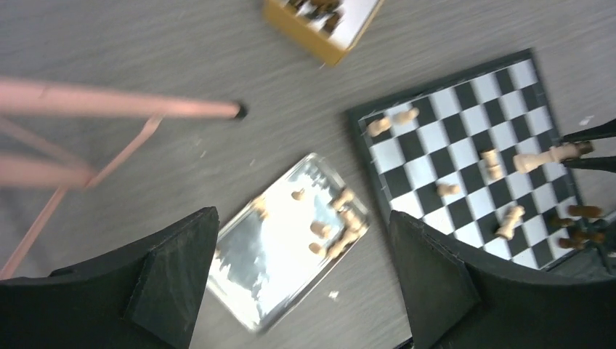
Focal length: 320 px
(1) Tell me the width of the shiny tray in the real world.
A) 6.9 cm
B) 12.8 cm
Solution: B) 12.8 cm
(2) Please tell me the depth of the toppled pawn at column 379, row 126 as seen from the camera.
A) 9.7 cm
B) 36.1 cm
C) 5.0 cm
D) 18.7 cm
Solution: B) 36.1 cm
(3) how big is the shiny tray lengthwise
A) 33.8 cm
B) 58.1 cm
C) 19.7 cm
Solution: C) 19.7 cm
